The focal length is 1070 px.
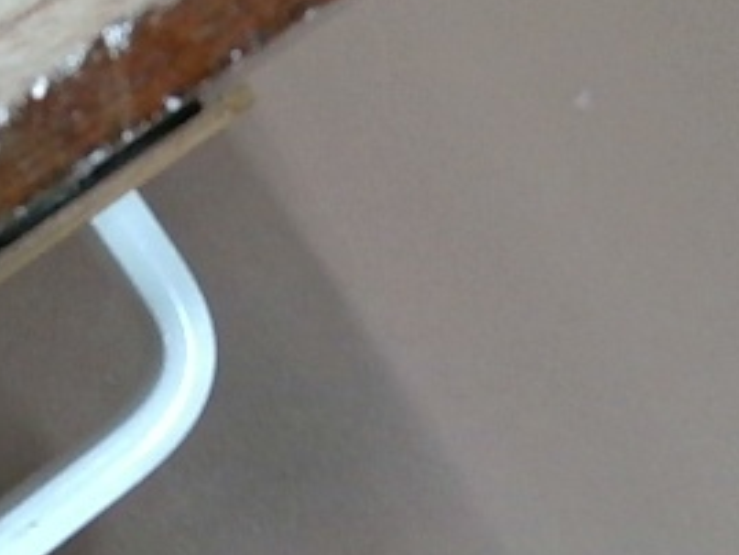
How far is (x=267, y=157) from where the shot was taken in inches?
11.66

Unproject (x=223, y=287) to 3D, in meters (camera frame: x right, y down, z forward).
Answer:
(-0.040, 0.003, 0.288)

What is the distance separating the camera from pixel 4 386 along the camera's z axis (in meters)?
0.263

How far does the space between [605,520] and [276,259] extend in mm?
127

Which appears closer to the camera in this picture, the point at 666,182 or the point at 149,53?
the point at 149,53

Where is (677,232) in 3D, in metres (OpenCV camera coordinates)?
(0.093, -0.013, 0.343)

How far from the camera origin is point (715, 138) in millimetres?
351

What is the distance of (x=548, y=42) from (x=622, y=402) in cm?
11.0

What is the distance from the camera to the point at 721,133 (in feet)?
1.156

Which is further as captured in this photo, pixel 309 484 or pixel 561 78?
pixel 561 78

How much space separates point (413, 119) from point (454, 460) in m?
0.098

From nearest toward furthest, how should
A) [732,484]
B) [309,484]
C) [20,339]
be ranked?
1. [20,339]
2. [309,484]
3. [732,484]

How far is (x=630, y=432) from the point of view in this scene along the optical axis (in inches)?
12.99

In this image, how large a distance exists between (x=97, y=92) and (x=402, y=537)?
0.224m

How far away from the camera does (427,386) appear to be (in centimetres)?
30.7

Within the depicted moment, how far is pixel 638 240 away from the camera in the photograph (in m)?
0.338

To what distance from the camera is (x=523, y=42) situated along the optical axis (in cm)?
33.0

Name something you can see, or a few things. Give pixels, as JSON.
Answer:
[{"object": "handle bar", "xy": [182, 350]}]
